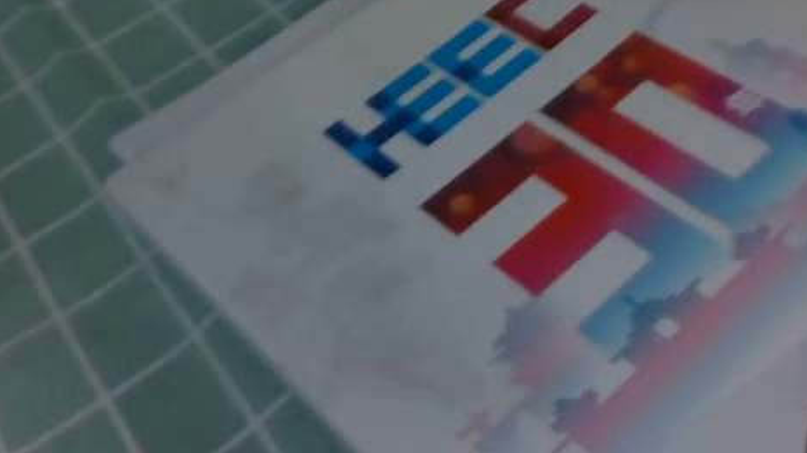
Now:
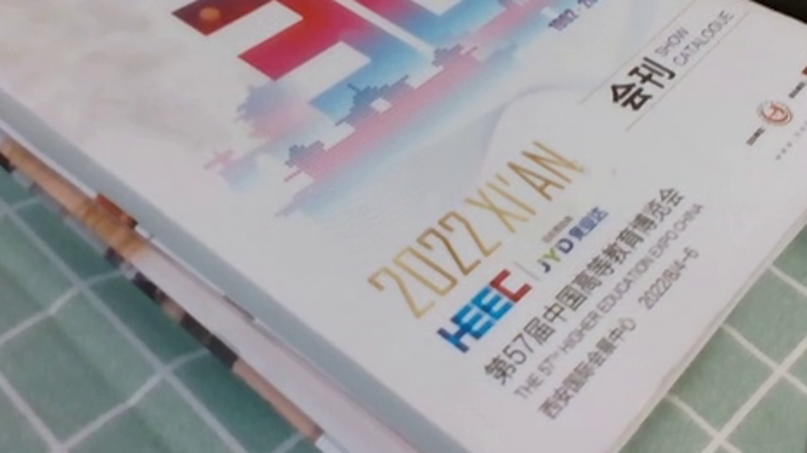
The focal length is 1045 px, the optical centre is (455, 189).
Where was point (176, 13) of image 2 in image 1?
[424, 205]
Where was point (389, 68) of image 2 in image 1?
[675, 268]
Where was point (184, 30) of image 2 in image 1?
[434, 230]
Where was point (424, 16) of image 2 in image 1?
[717, 183]
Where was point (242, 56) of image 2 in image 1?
[498, 263]
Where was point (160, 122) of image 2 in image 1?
[409, 369]
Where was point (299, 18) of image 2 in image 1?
[562, 199]
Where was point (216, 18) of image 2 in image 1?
[468, 208]
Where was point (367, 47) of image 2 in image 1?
[646, 237]
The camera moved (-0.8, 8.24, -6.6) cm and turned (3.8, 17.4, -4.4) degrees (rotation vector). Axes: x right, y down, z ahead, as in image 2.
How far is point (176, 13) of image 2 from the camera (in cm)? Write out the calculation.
Same point in image 1: (424, 205)
Lens distortion: small
Corrected for the turn = (424, 205) rotated by (-3.8, -17.4, 4.4) degrees = (89, 263)
Disparity in y = 263 - 13 = 250 px
Pixels from centre = 263 - 189 = 74 px
Depth = (focal length × move down - pixels from centre × move ahead) / disparity = (1045 × 8.24 - 74 × (-6.6)) / 250 = (8610.8 - (-488.4)) / 250 = 9099.2 / 250 = 36.4 cm
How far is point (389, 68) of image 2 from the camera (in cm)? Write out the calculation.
Same point in image 1: (675, 268)
Lens distortion: small
Corrected for the turn = (675, 268) rotated by (-3.8, -17.4, 4.4) degrees = (345, 341)
Disparity in y = 341 - 68 = 273 px
Pixels from centre = 341 - 189 = 152 px
Depth = (focal length × move down - pixels from centre × move ahead) / disparity = (1045 × 8.24 - 152 × (-6.6)) / 273 = (8610.8 - (-1003.2)) / 273 = 9614 / 273 = 35.2 cm
